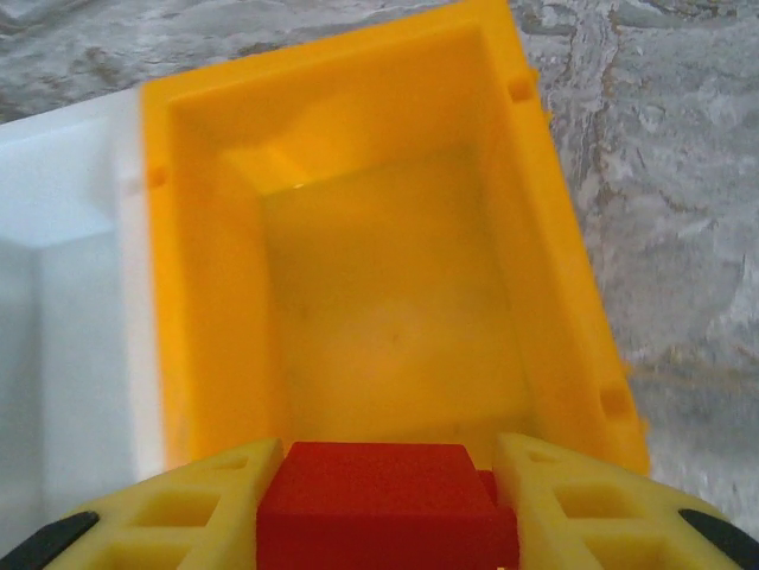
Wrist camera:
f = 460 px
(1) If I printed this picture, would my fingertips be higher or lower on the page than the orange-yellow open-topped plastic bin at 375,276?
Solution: In the picture, the fingertips appear lower than the orange-yellow open-topped plastic bin at 375,276.
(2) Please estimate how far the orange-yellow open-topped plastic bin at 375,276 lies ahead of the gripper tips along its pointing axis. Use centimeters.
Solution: Roughly 11.7 cm ahead of the tips.
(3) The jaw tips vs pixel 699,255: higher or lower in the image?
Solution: The jaw tips are lower in the image.
